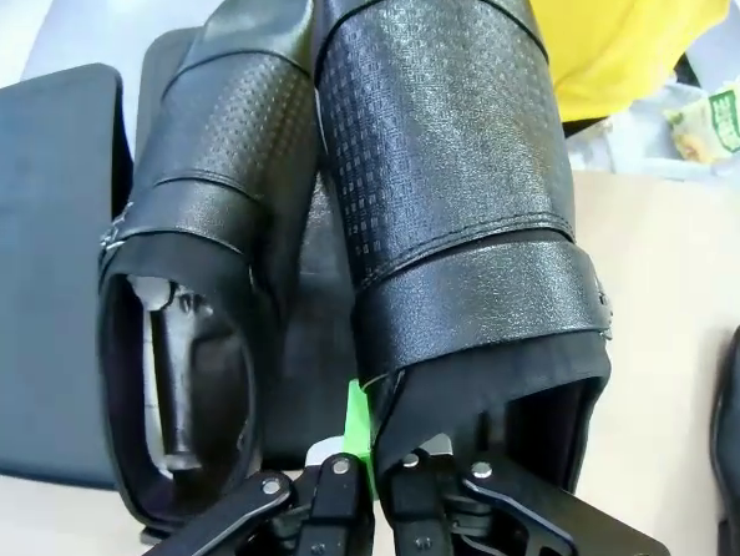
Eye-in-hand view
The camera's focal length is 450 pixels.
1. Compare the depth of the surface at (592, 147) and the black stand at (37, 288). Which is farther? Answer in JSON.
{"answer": "surface at (592, 147)"}
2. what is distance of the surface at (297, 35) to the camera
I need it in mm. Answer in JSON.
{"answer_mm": 189}
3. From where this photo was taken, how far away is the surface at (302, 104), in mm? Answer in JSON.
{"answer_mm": 189}
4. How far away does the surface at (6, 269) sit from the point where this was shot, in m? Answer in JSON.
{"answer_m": 0.210}
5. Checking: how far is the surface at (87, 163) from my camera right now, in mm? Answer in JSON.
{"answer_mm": 211}
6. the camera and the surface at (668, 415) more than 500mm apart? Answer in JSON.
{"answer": false}
